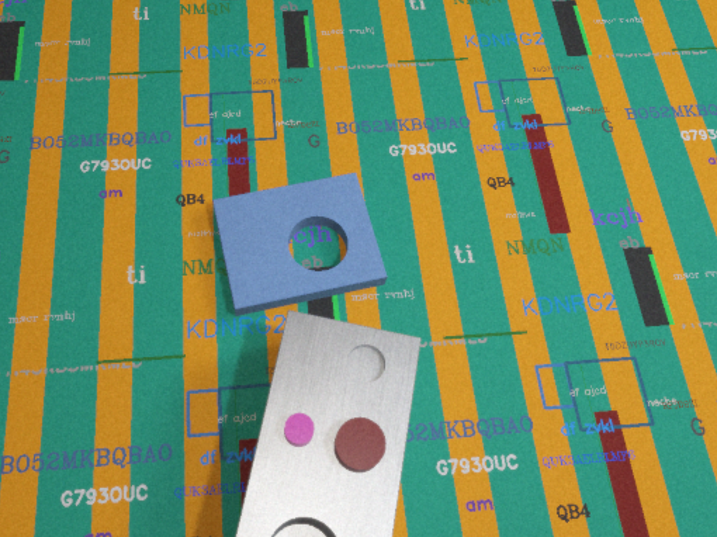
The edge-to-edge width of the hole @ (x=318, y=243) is 3.6 centimeters.
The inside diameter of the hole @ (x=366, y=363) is 1.9 centimeters.
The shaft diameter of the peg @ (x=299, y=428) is 1.4 centimeters.
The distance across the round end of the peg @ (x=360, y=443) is 2.4 centimeters.
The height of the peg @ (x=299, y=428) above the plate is 1.0 centimeters.
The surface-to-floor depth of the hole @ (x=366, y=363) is 0.6 centimeters.
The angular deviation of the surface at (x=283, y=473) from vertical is 90°.
